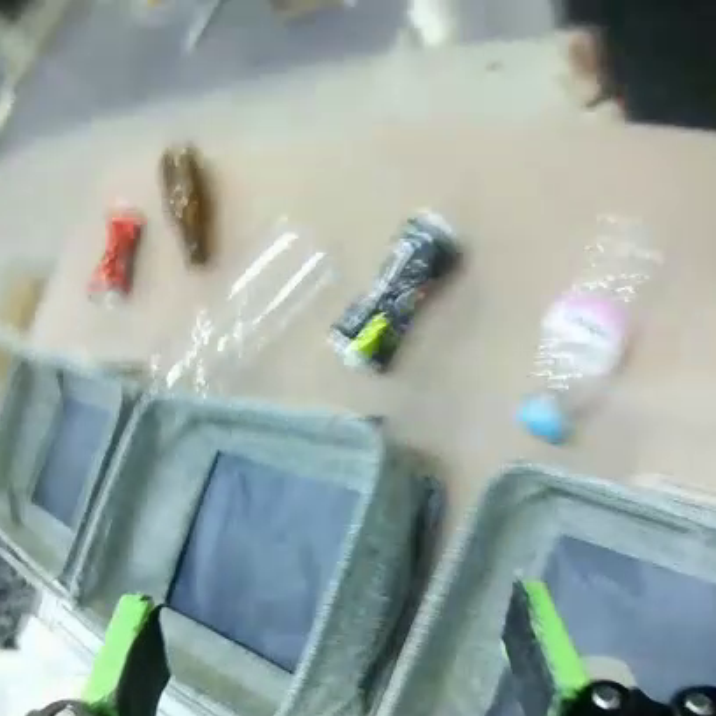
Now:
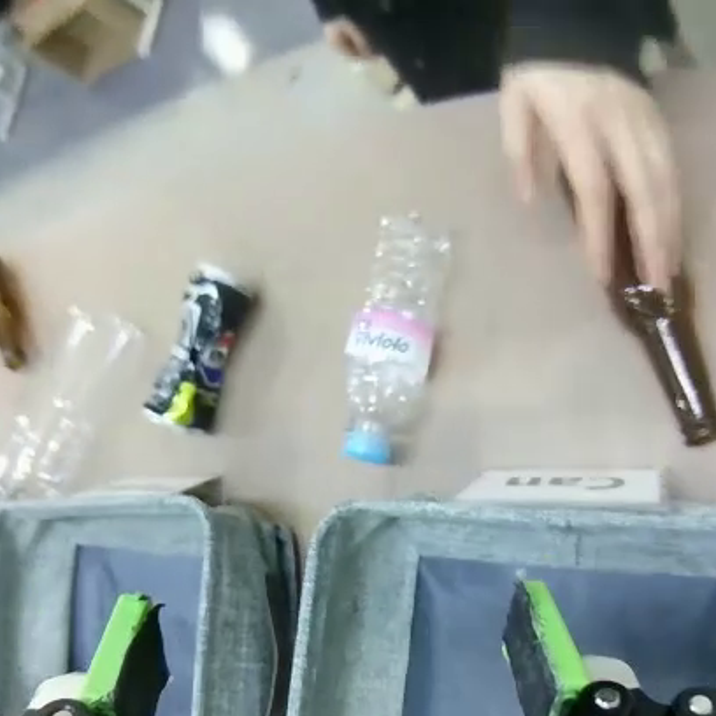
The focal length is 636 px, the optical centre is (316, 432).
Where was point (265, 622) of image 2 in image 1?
[401, 559]
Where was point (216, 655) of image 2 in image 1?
[352, 577]
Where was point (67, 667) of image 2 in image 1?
[175, 568]
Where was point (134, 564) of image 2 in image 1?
[272, 481]
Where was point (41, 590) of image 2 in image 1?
[171, 481]
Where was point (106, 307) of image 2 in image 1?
[301, 231]
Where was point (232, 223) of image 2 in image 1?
[446, 183]
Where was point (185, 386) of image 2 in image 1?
[378, 319]
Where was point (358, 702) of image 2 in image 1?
[465, 657]
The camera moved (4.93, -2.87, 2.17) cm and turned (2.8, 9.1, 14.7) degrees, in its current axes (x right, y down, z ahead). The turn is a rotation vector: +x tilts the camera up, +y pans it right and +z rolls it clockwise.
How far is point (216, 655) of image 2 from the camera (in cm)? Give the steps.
Same point in image 1: (352, 577)
Lens distortion: too large to triangulate
Depth ≈ 37.9 cm
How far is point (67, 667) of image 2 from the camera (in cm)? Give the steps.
Same point in image 1: (175, 568)
Lens distortion: too large to triangulate
Depth ≈ 56.0 cm
